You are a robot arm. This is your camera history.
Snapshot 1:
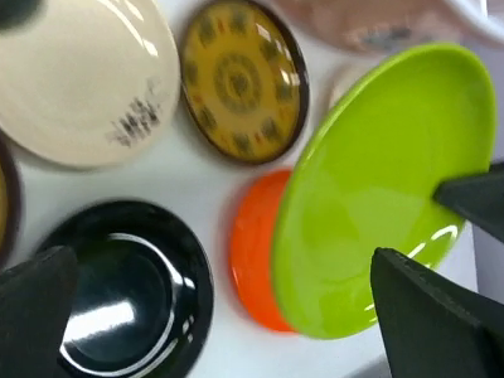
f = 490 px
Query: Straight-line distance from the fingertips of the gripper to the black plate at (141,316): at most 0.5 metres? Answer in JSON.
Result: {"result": true}
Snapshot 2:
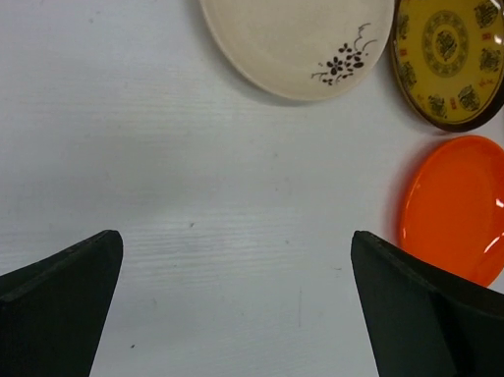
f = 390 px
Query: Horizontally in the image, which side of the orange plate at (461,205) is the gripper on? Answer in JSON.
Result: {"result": "left"}
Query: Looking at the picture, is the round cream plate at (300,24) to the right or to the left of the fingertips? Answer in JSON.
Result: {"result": "right"}
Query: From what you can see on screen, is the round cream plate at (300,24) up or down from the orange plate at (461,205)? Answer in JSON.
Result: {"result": "up"}
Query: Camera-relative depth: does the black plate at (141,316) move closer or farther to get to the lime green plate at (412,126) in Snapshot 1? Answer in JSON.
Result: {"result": "closer"}
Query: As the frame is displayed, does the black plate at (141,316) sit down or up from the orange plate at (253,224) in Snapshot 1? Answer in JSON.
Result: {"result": "down"}
